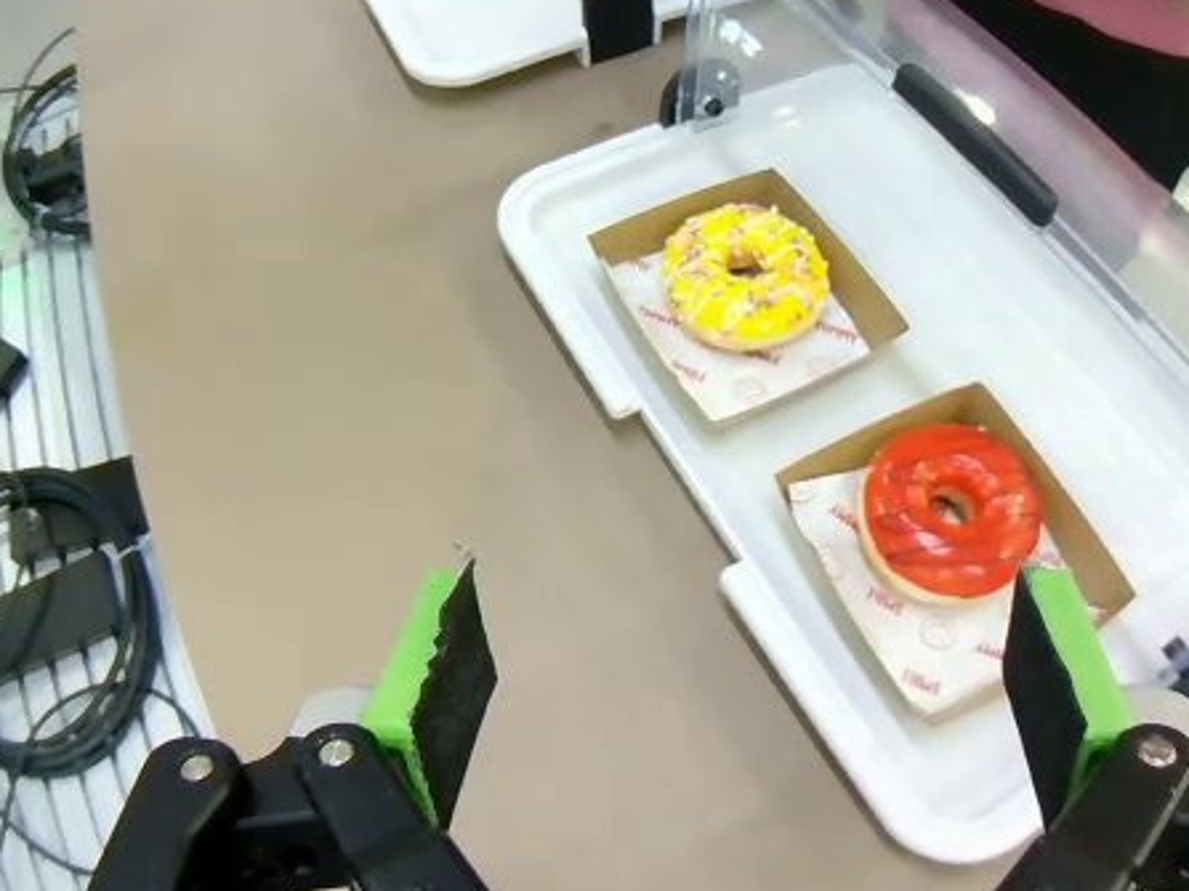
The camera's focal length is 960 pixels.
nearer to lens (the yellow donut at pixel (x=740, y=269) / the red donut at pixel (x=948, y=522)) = red donut
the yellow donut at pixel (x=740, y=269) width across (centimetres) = 9
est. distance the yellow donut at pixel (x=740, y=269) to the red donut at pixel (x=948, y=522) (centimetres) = 18
